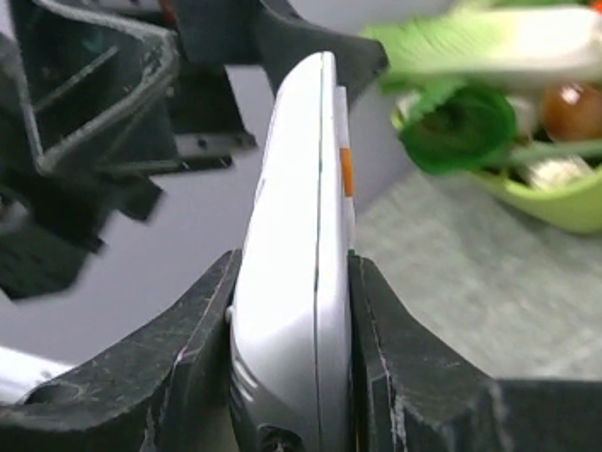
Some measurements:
1. From where this photo was taken, how far away is the point at (244,372)?
9.8 cm
2. From where this photo was taken, how far away is the point at (585,254)?
57.2 cm
3. From where this photo was taken, how far away is the point at (48,123)?
25.8 cm
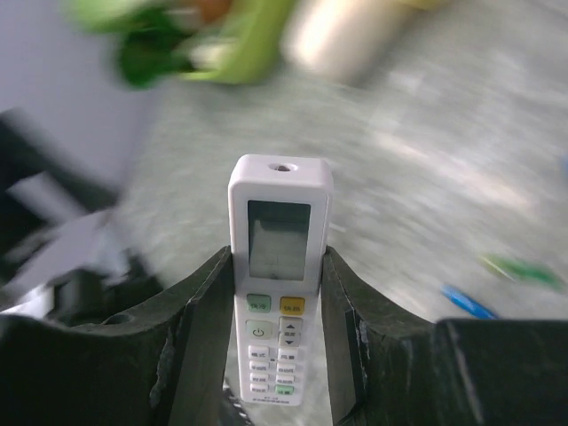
4. From where this photo was taken, how far away is the point at (283,235)?
12.6 cm
5. From where this photo was taken, how far away is the point at (367,217)?
35.0 cm
6. From where this photo was taken, how far away is the point at (282,50)?
46.5 cm
